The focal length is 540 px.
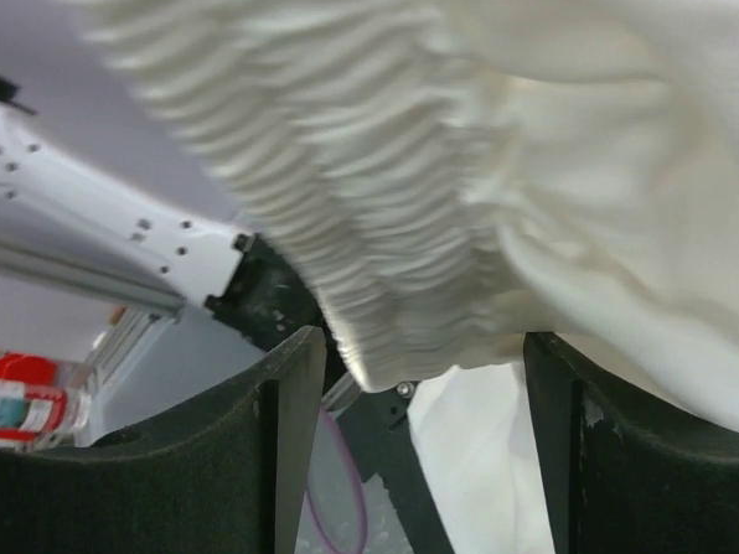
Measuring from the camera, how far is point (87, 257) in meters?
0.68

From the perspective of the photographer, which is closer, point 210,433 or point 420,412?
point 210,433

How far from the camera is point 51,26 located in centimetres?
52.2

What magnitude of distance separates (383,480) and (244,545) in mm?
369

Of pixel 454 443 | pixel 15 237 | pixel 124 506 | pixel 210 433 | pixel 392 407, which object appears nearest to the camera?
pixel 124 506

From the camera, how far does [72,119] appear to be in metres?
0.58

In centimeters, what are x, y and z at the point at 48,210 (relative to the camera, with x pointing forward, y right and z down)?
(38.4, -21.2, -4.5)

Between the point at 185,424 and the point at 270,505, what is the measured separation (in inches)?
0.98

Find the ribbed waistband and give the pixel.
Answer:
(391, 224)

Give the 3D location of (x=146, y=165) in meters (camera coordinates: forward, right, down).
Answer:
(0.646, -0.252, -0.127)

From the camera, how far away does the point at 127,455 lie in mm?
67

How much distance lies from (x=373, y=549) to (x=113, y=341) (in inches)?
26.38

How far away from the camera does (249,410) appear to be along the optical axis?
3.59 inches

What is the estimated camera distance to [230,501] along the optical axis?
79 millimetres

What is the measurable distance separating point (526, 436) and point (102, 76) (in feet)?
1.72

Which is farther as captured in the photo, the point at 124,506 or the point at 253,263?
the point at 253,263

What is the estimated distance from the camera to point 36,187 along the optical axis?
0.38 meters

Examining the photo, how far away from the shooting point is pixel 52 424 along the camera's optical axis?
819 mm
